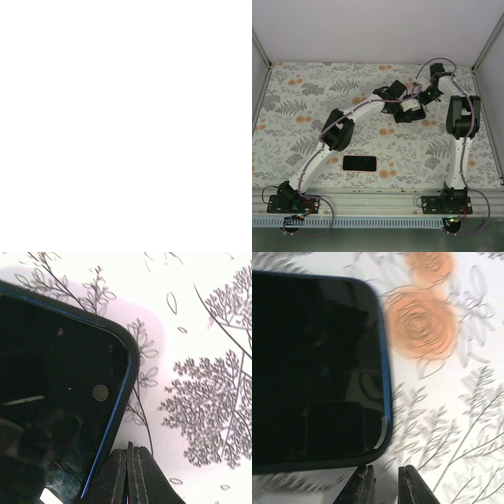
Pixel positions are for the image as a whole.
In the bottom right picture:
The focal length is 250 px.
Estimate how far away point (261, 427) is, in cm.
9.2
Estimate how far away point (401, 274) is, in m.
0.129
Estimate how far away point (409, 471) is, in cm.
8.2
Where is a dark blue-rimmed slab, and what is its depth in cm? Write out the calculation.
Position in the image: (252, 366)
Opposite edges: (264, 273), (264, 473)
Apparent size = 473 - 273 = 200 px
Actual size: about 8.2 cm
Depth = focal length * actual size / apparent size = 250 * 8.2 / 200 = 10.2 cm
